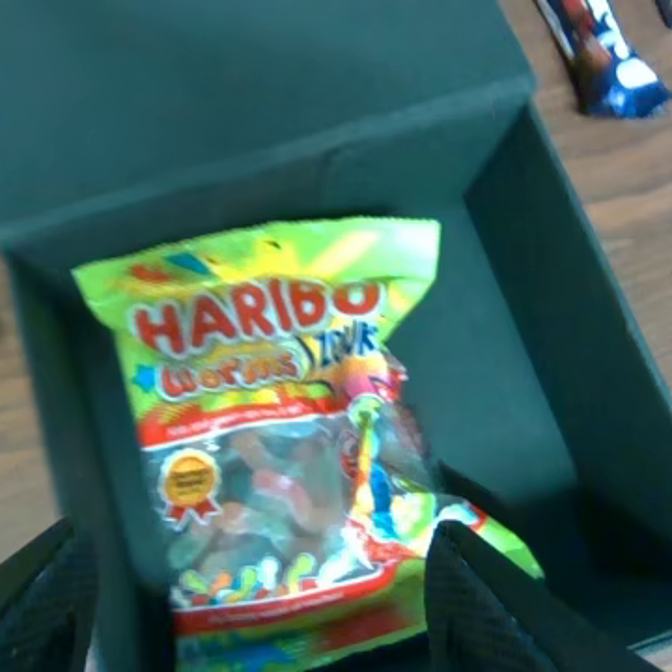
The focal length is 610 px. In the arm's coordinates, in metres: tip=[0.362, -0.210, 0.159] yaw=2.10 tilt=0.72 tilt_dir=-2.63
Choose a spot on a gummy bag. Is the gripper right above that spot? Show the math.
Gummy bag: pixel (271, 448)
Spot straight below the gripper: (249, 520)
Gap right in the image ≈ 0.008 m
Gap up in the image ≈ 0.026 m
Image right, in the arm's axes = (cos(yaw), sin(yaw)) = (cos(2.10), sin(2.10)) = (-0.505, 0.863)
Image up, in the arm's axes = (-sin(yaw), cos(yaw)) = (-0.863, -0.505)
Move = gap right × image right + gap up × image up = 0.008 × (-0.505, 0.863) + 0.026 × (-0.863, -0.505) = (-0.026, -0.006) m
Goal = tip + move = (0.362, -0.210) + (-0.026, -0.006) = (0.336, -0.216) m
Length of the move = √((-0.026)² + (-0.006)²) = 0.027 m
Lined up (within 0.02 m)? 0.027 ≥ 0.02, so no
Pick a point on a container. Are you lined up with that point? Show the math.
Container: pixel (590, 374)
Spot straight below the gripper: (249, 520)
Gap right in the image ≈ 0.127 m
Gap up in the image ≈ 0.053 m
Image right, in the arm's axes = (cos(yaw), sin(yaw)) = (cos(2.10), sin(2.10)) = (-0.505, 0.863)
Image up, in the arm's axes = (-sin(yaw), cos(yaw)) = (-0.863, -0.505)
Move = gap right × image right + gap up × image up = 0.127 × (-0.505, 0.863) + 0.053 × (-0.863, -0.505) = (-0.110, 0.083) m
Goal = tip + move = (0.362, -0.210) + (-0.110, 0.083) = (0.252, -0.127) m
Length of the move = √((-0.110)² + 0.083²) = 0.138 m
Lined up (within 0.02 m)? 0.138 ≥ 0.02, so no
